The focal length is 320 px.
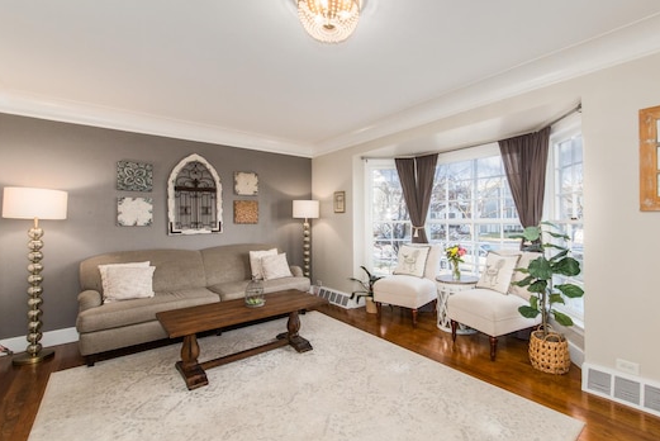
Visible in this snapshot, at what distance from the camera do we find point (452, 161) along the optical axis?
4.21 meters

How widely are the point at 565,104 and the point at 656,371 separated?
2.11 meters

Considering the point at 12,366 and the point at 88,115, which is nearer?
the point at 12,366

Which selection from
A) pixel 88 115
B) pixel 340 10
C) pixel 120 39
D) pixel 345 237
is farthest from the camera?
pixel 345 237

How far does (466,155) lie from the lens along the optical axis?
13.2ft

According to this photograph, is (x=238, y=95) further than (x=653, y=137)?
Yes

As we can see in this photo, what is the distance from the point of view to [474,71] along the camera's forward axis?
8.85ft

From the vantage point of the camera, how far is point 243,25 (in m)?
2.21

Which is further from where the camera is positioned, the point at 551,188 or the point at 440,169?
the point at 440,169

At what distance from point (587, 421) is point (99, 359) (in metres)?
3.98

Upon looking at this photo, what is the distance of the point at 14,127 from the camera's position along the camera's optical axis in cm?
357

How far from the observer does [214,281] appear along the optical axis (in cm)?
428

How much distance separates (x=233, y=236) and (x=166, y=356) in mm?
1975

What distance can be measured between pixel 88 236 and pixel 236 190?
1.77 meters

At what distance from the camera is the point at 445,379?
2.42 m

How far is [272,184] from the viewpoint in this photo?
5175 mm

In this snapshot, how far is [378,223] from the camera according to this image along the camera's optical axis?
4961mm

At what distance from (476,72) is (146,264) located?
3.90 metres

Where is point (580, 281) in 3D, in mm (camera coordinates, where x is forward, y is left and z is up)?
(2752, -2353, -574)

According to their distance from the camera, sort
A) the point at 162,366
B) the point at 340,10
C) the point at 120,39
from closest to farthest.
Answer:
1. the point at 340,10
2. the point at 120,39
3. the point at 162,366

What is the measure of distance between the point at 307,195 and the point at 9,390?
3981 mm

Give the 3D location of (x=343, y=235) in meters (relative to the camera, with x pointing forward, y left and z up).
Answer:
(4.90, -0.24, -0.23)

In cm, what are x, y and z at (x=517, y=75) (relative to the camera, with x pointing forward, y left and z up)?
(266, -161, 123)
